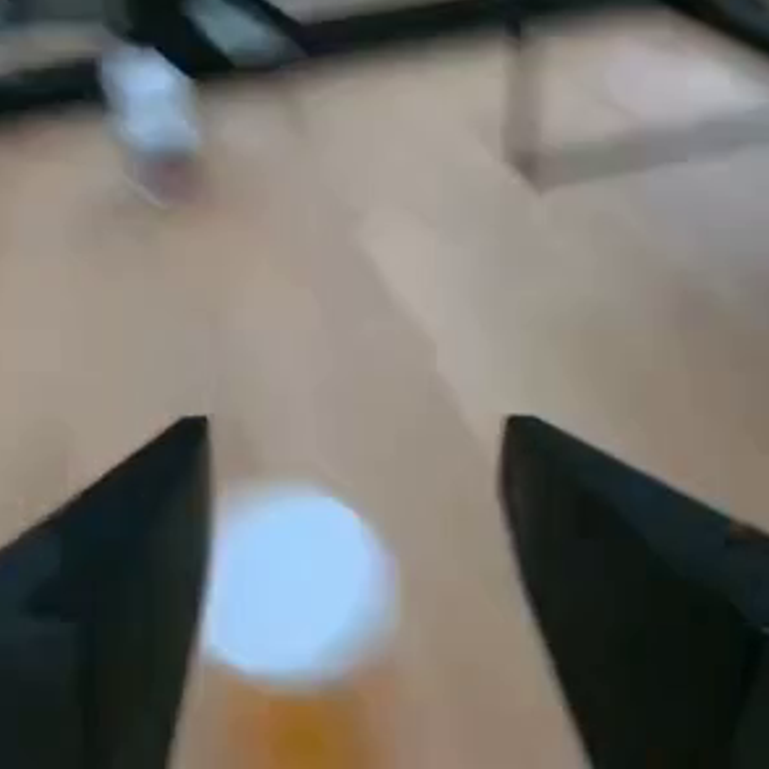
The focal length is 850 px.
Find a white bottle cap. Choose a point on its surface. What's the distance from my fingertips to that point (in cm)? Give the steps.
Where the fingertips would meet: pixel (356, 445), depth ≈ 10.9 cm
White bottle cap: pixel (302, 595), depth ≈ 18.0 cm
Forward = object depth - fingertip depth = 18.0 - 10.9 = 7.1 cm
Right of the fingertips ≈ -0.5 cm
Down from the fingertips ≈ 4.4 cm
Total distance = √(forward² + right² + down²) = √(7.1² + (-0.5)² + 4.4²) = 8.4 cm
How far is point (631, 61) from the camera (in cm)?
55.2
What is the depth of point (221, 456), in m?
0.305
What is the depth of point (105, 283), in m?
0.401
